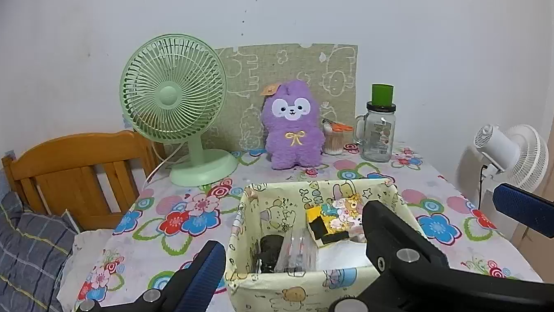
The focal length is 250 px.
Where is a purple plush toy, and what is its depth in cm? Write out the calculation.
Location: (290, 113)
Edge pixels: (266, 128), (317, 121)
Size in pixels = √((317 - 266)² + (128 - 121)²) = 51 px
Actual size ≈ 12.1 cm
Distance = focal length × actual size / size in pixels = 250 × 12.1 / 51 = 59.3 cm
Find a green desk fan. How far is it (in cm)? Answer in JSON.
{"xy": [174, 80], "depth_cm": 37.4}
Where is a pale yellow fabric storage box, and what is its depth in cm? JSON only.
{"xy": [297, 299], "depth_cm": 19.8}
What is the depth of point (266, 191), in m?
0.321
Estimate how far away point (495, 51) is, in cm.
64.7
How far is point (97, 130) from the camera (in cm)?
56.0
